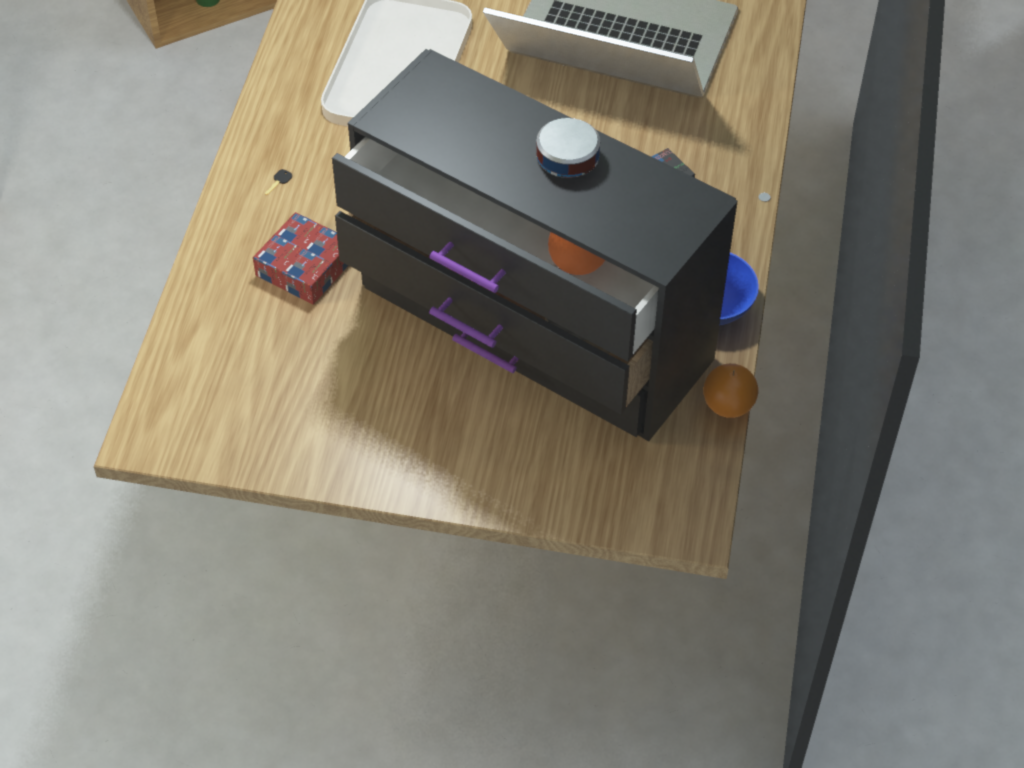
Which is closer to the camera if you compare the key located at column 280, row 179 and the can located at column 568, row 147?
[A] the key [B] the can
B
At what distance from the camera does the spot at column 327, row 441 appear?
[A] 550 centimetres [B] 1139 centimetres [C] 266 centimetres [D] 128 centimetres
C
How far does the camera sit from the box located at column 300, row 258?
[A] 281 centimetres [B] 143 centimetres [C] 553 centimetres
A
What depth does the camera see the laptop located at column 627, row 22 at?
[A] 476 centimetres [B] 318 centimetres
B
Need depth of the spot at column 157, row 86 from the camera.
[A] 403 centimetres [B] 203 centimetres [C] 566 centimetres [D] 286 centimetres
A
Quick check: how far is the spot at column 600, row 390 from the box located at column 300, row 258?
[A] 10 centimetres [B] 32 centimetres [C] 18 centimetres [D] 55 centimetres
D
